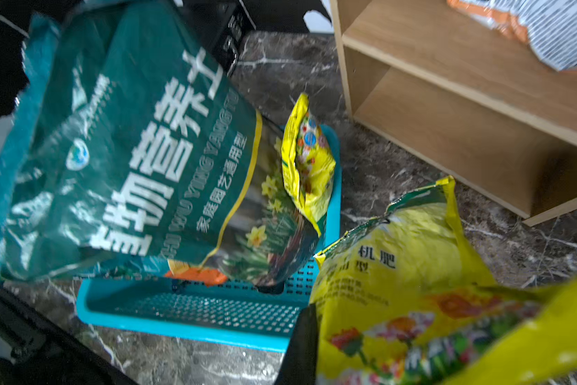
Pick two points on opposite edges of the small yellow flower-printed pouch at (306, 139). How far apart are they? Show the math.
Actual size ≈ 14.8 cm
Edge pixels: (303, 93), (313, 226)
Size in the image = √((313 − 303)² + (226 − 93)²) = 133 px
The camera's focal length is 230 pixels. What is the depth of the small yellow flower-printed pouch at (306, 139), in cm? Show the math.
Depth = focal length × actual size ÷ size in the image = 230 × 14.8 ÷ 133 = 25.6 cm
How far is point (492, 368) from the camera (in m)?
0.052
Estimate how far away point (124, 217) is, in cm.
16.2
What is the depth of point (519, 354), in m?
0.050
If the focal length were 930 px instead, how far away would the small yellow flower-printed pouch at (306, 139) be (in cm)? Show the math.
Depth = focal length × actual size ÷ size in the image = 930 × 14.8 ÷ 133 = 103.5 cm
